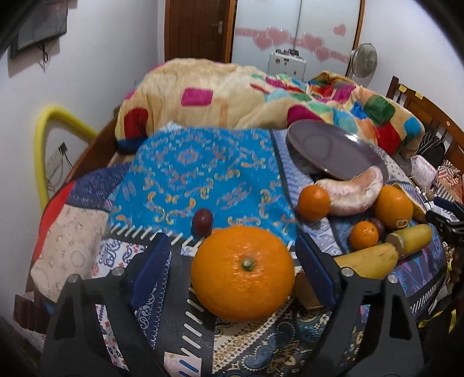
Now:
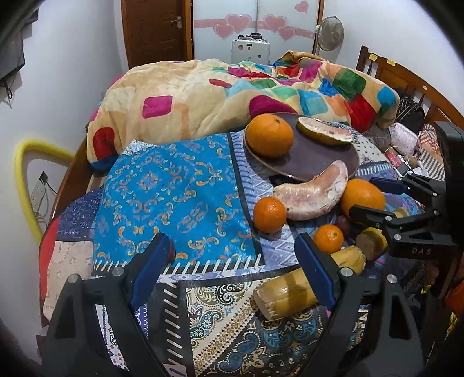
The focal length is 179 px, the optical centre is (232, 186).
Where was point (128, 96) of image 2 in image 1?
[168, 83]
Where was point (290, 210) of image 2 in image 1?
[331, 203]
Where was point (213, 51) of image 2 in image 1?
[250, 60]
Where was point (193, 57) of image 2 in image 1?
[231, 62]
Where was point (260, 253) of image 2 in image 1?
hidden
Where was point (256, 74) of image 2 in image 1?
[291, 88]
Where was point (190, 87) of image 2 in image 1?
[231, 86]
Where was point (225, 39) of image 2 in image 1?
[263, 50]
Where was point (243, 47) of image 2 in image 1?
[280, 62]
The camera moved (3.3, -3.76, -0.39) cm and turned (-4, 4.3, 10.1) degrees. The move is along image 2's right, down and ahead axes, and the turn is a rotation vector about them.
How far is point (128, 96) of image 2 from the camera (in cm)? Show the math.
Same point in image 1: (168, 83)
Lens distortion: too large to triangulate
Depth ~ 46.9 cm
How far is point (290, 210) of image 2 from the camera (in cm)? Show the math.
Same point in image 1: (331, 203)
Lens distortion: too large to triangulate
Depth ~ 18.1 cm
